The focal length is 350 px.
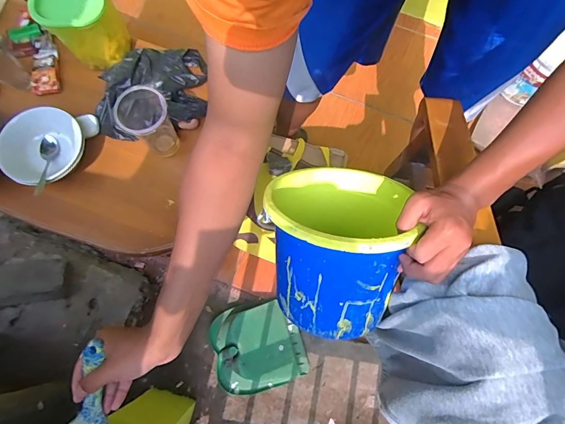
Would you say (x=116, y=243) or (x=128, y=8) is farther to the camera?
(x=128, y=8)

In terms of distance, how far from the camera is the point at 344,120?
4.213ft

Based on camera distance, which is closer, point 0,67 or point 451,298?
point 451,298

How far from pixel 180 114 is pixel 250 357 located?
2.165 feet

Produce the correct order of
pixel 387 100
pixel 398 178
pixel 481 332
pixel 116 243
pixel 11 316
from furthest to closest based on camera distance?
pixel 387 100
pixel 11 316
pixel 398 178
pixel 116 243
pixel 481 332

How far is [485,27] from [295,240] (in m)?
0.470

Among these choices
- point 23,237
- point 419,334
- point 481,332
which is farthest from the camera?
point 23,237

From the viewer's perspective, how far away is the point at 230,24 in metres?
0.290

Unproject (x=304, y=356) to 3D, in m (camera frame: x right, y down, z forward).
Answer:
(0.066, 0.426, 1.044)

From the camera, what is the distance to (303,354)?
1.047m

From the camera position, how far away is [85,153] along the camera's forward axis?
713 mm

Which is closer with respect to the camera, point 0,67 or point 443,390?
point 443,390

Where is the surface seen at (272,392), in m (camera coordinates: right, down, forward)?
(-0.028, 0.517, 1.012)

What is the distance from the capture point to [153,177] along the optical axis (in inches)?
28.40

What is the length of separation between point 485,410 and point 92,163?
760 mm

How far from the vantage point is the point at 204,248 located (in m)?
0.454

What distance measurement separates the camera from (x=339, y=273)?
0.436m

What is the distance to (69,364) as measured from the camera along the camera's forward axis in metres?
0.880

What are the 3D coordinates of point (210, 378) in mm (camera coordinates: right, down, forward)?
(-210, 483, 1025)

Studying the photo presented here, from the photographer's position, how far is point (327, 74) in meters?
0.696

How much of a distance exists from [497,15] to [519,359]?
49.7 cm

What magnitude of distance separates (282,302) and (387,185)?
24.1 centimetres

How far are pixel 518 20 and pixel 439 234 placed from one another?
399 mm
